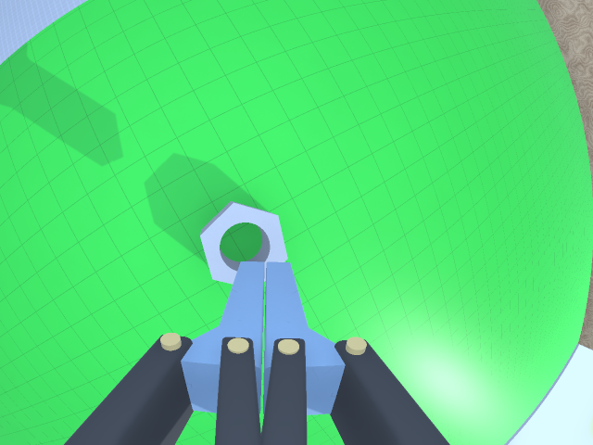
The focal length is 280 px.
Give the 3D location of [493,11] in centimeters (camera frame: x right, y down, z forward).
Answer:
(24.3, -24.4, 20.6)

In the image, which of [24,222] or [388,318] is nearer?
[24,222]

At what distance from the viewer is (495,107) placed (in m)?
0.208

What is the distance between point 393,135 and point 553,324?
19.26 inches

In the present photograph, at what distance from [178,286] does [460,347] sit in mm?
258

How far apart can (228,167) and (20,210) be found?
13.3 centimetres

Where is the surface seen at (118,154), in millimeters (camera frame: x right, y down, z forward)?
(-94, -37, 125)

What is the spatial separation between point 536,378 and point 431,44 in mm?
600

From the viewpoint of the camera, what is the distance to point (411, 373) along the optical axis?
20.8 centimetres

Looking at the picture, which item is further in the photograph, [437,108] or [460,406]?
[460,406]

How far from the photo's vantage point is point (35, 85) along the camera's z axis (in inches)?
3.94

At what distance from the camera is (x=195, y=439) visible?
0.513 feet

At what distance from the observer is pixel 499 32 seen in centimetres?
21.0

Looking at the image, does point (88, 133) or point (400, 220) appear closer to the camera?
point (88, 133)

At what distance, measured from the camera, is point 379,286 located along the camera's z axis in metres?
0.182

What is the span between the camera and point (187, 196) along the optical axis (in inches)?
5.48

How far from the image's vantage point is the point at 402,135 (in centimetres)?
17.5
